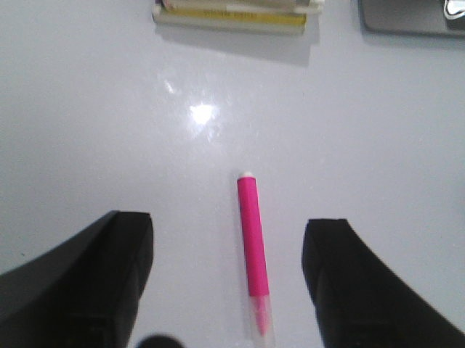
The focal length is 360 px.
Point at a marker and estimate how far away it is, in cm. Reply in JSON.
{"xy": [256, 264], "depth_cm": 27.1}
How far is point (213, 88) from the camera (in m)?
0.340
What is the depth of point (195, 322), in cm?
26.7
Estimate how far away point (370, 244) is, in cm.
29.4
